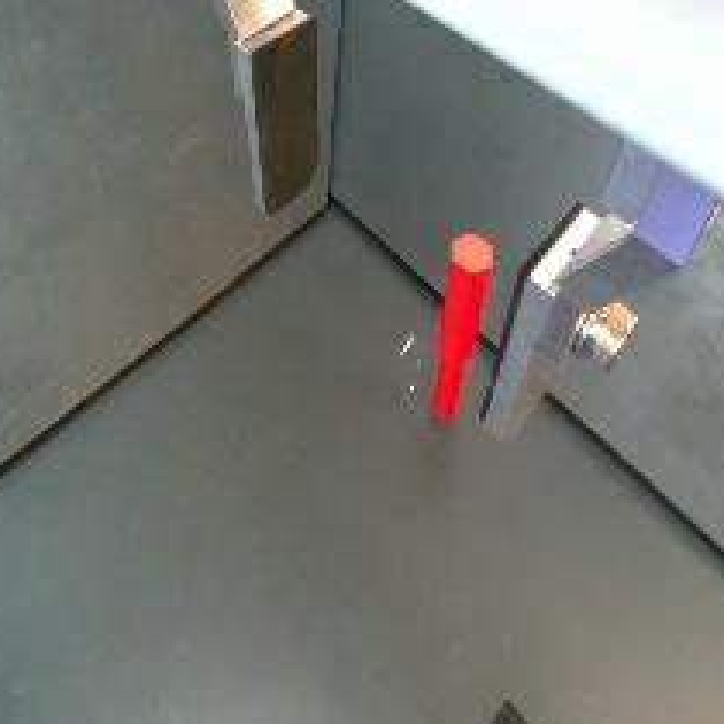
Question: Checking: how far is the spot at pixel [418, 81] from my camera right now? Round it. Answer in a sentence.
Answer: The spot at pixel [418, 81] sits about 16 in away.

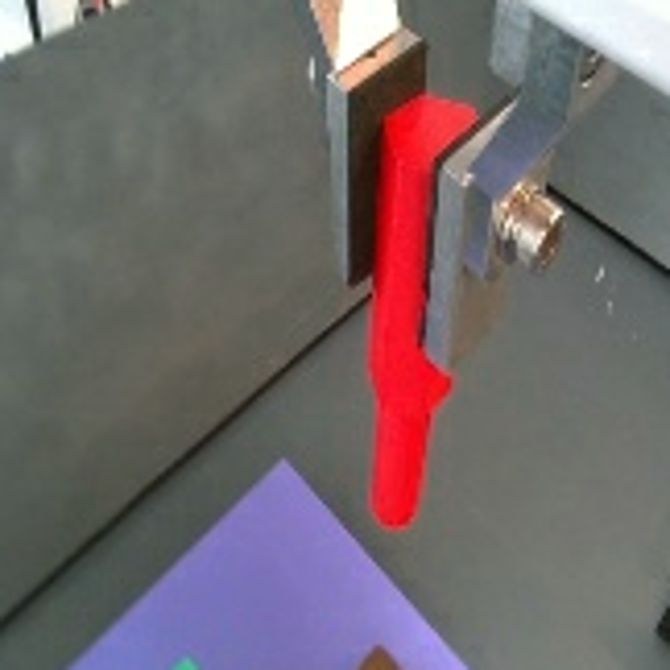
Question: Checking: how far is the spot at pixel [312, 510] from my camera right now? Round it. Answer in a sentence.
Answer: The spot at pixel [312, 510] sits about 14 in away.

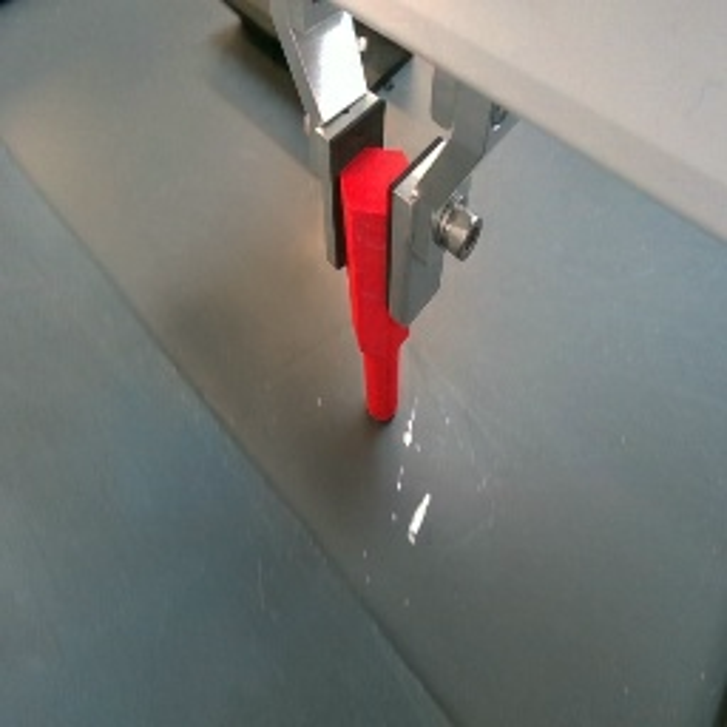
Question: Checking: how far is the spot at pixel [569, 529] from my camera right now? Round it. Answer in a sentence.
Answer: The spot at pixel [569, 529] sits about 7 in away.

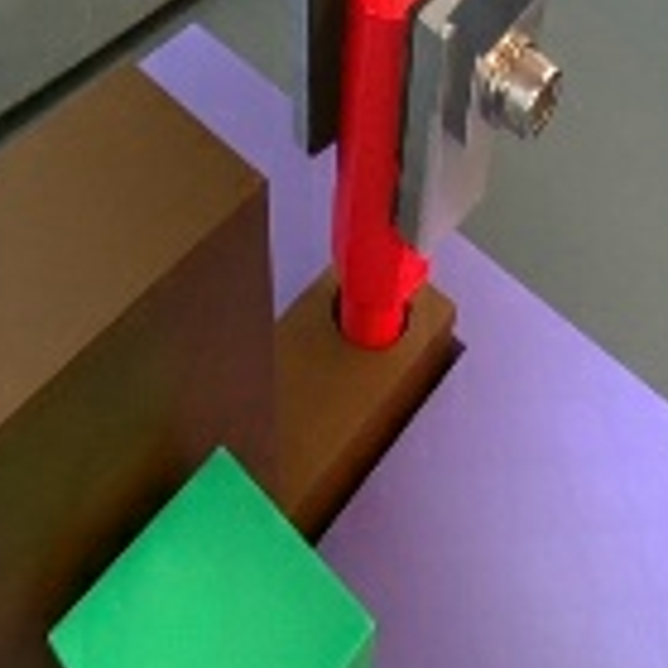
Question: Checking: how far is the spot at pixel [79, 257] from my camera right now? Round it. Answer in a sentence.
Answer: The spot at pixel [79, 257] sits about 4 in away.

